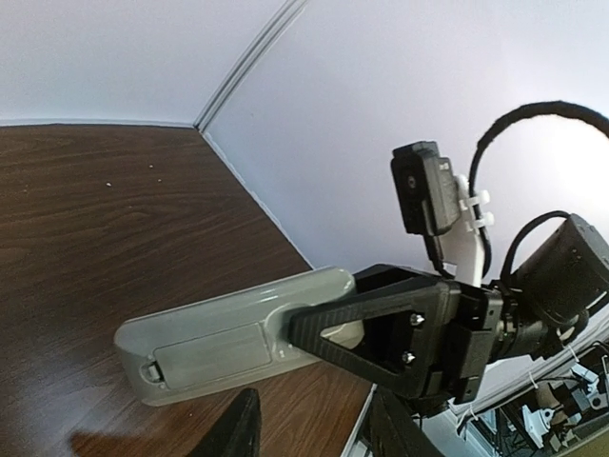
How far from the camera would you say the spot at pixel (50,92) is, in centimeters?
Around 37.9 centimeters
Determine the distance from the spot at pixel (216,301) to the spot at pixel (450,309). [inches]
Around 4.7 inches
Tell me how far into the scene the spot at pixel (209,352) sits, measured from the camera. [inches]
Around 5.6 inches
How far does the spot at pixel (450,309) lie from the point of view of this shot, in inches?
Around 6.0 inches
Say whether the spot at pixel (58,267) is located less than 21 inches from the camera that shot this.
Yes
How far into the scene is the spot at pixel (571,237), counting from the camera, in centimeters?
Around 15.2 centimeters
